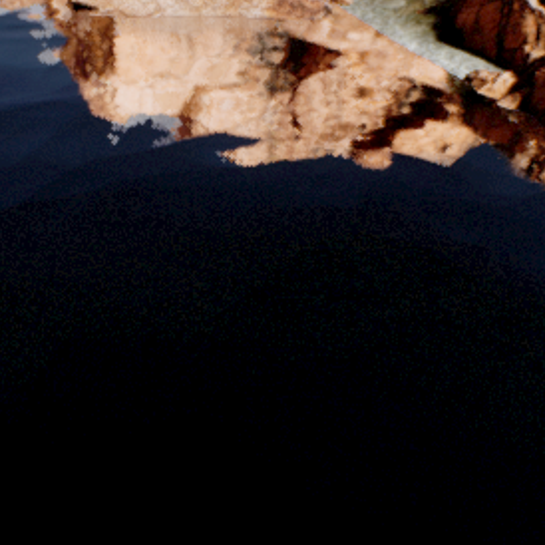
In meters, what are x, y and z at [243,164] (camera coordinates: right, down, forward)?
(-0.86, -3.09, 17.42)

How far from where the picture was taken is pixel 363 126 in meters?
20.5

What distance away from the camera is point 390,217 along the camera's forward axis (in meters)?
16.1

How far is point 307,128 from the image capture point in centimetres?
1991

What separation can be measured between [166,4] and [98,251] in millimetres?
19142

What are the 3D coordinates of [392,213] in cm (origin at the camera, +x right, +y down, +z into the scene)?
(290, -158, 1630)

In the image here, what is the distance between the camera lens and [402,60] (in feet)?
87.5

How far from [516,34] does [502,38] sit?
681mm

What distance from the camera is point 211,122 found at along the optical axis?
1942 cm

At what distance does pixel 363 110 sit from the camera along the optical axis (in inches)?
853

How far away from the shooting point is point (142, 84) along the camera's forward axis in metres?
21.1

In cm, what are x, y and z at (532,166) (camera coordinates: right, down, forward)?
(752, -330, 1962)

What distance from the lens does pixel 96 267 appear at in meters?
13.0

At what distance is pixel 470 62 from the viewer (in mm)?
26374
